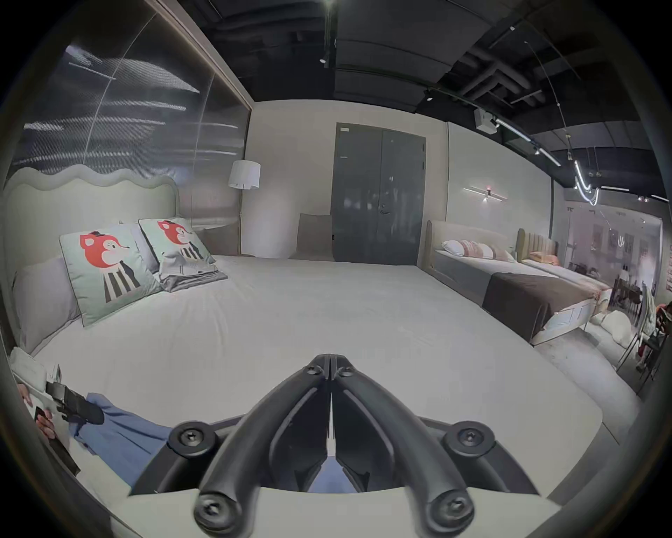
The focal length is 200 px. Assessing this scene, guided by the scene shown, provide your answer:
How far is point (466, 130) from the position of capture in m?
2.463

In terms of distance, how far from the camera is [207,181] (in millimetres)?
1751

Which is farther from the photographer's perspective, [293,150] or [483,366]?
[293,150]

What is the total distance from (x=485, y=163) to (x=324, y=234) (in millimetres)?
3284

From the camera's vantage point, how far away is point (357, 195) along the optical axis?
9.142 feet

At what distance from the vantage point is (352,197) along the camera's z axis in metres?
2.792

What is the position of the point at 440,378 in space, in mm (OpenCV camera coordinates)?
(226, 235, 353)

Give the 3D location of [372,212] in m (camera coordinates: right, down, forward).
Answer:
(0.537, -0.864, 2.857)

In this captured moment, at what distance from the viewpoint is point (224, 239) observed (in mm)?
2306

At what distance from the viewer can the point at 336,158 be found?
2632mm

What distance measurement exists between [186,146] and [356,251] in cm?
257.7

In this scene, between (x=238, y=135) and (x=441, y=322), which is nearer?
(x=441, y=322)

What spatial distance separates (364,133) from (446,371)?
10.354 feet

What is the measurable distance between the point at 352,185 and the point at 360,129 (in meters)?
0.935

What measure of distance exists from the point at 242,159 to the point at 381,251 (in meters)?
2.586

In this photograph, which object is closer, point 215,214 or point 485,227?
point 215,214

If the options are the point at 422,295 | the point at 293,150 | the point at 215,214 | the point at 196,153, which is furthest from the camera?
the point at 293,150

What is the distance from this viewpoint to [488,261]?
2231 millimetres

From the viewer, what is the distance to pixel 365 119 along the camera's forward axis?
8.099 feet

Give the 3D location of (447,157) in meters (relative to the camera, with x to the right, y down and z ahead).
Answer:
(1.841, -1.862, 2.634)

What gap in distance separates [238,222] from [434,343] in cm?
292.9

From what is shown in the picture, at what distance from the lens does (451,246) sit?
253.1cm

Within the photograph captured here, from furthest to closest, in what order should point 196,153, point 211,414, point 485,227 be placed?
point 485,227
point 196,153
point 211,414
